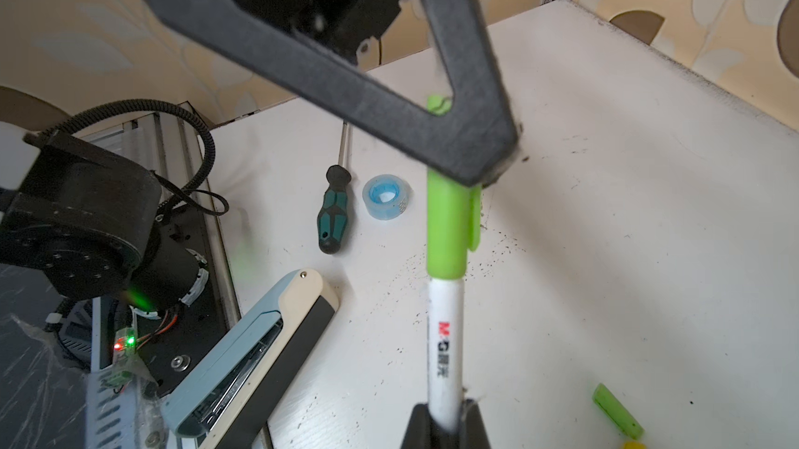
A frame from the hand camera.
(1) what move in the camera's directions, left/right, up/down and forward/back, gets the screwdriver @ (334,213) to where the tape roll @ (386,189) is?
[1] left: 0.048 m, then down: 0.031 m, then forward: 0.046 m [2] right: 0.048 m, then up: 0.031 m, then forward: 0.046 m [3] right: 0.048 m, then down: 0.031 m, then forward: 0.046 m [4] left: 0.048 m, then up: 0.031 m, then forward: 0.046 m
Solution: 2
(2) The tape roll narrower than 0.03 m?
[1] No [2] Yes
Solution: 1
